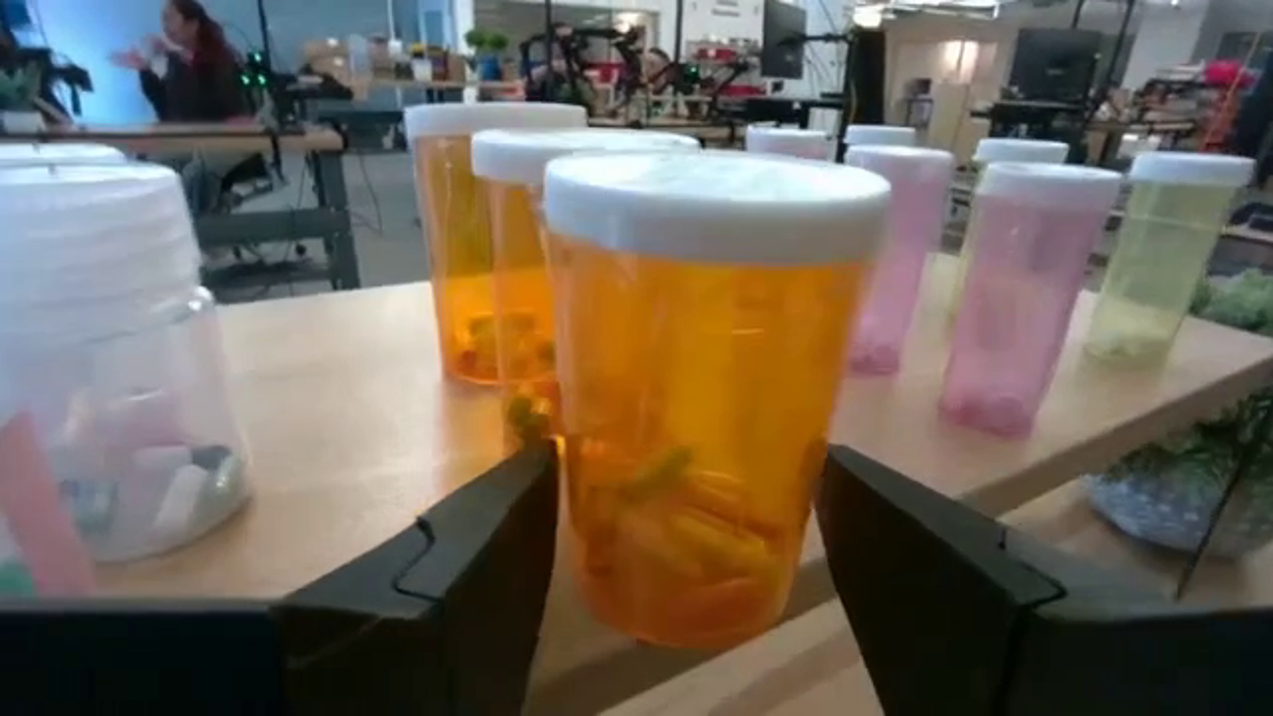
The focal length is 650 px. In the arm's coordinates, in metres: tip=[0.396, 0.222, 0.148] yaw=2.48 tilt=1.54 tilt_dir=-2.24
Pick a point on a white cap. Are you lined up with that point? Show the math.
White cap: at (719, 207)
Where the gripper would land if lowered vertically: (700, 476)
Gap right in the image ≈ -0.004 m
Gap up in the image ≈ -0.023 m (measured in the arm's xy plane; from this camera angle, the point appears above the landing spot)
Image right, in the arm's axes = (cos(yaw), sin(yaw)) = (cos(2.48), sin(2.48)) = (-0.789, 0.614)
Image up, in the arm's axes = (-sin(yaw), cos(yaw)) = (-0.614, -0.789)
Move = gap right · image right + gap up · image up = -0.004 · (-0.789, 0.614) + (-0.023) · (-0.614, -0.789) = (0.017, 0.016) m
New position = tip + move = (0.396, 0.222) + (0.017, 0.016) = (0.413, 0.238) m
Length of the move = √(0.017² + 0.016²) = 0.023 m
Lined up (within 0.02 m)? 0.023 ≥ 0.02, so no
